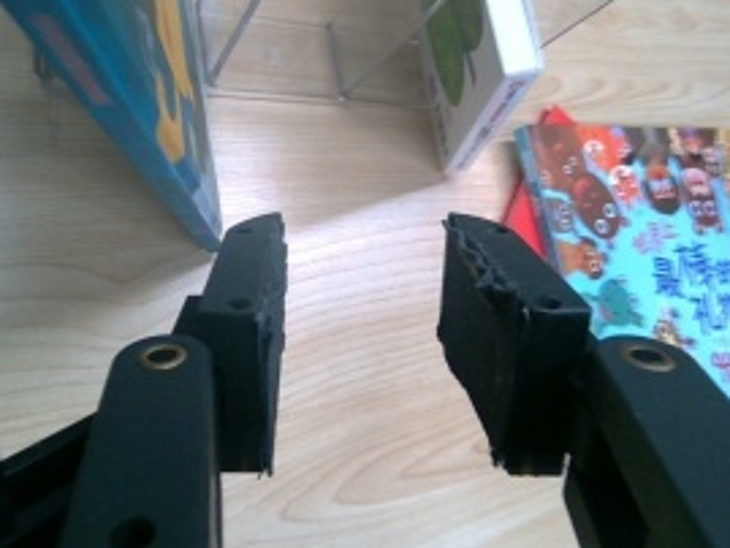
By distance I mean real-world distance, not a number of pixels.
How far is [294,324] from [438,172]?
13.7cm

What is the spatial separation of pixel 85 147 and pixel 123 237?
0.147ft

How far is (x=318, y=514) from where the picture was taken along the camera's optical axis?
10.98 inches

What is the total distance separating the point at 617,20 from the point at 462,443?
38.0 centimetres

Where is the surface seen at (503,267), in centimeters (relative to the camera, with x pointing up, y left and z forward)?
(0.1, -2.0, 9.0)

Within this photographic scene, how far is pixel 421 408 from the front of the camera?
1.052 feet

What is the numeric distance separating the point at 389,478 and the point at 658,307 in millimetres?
225

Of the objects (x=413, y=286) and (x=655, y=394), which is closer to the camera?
(x=655, y=394)

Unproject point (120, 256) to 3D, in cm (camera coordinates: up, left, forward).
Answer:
(0.8, 11.0, 25.4)

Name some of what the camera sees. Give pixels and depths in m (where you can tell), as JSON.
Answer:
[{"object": "white book", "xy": [478, 39], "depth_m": 0.252}, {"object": "clear plastic book stand", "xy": [302, 12]}, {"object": "light blue cover", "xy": [693, 256], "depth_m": 0.444}, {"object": "big blue picture book", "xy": [126, 52], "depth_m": 0.114}]

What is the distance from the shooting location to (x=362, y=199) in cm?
32.9

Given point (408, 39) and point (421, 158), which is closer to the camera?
point (408, 39)

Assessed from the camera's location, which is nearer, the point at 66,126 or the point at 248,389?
the point at 248,389

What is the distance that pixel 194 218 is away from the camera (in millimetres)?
211

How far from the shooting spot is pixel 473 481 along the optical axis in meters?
0.328

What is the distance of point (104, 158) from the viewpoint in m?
0.258

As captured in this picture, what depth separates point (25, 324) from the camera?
0.752 feet

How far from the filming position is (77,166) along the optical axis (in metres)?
0.251
